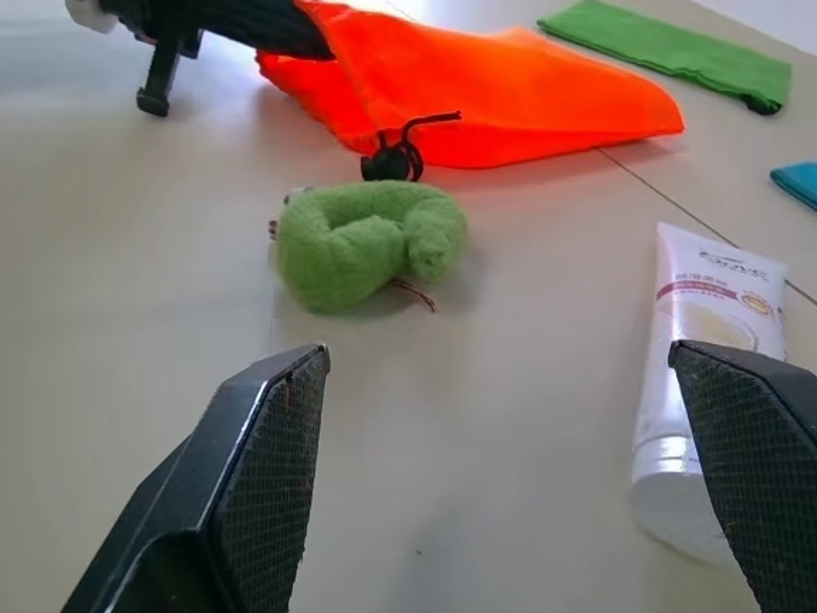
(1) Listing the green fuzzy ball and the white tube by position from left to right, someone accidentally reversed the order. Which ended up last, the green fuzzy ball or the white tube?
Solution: the green fuzzy ball
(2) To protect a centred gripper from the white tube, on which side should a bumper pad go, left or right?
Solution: right
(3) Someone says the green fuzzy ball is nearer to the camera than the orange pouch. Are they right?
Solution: yes
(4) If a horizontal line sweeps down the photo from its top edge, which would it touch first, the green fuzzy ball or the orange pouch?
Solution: the orange pouch
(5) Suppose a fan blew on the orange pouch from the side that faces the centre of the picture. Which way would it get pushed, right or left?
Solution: right
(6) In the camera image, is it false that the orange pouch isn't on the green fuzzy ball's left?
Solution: no
